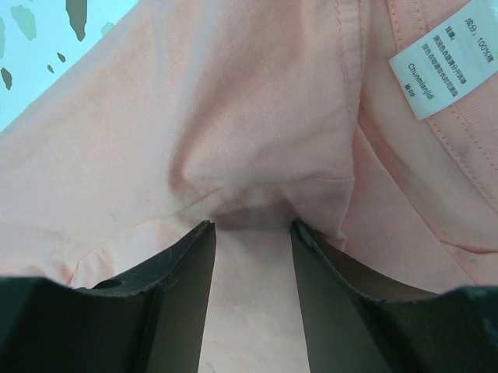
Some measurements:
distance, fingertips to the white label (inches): 4.1
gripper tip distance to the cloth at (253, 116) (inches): 2.1
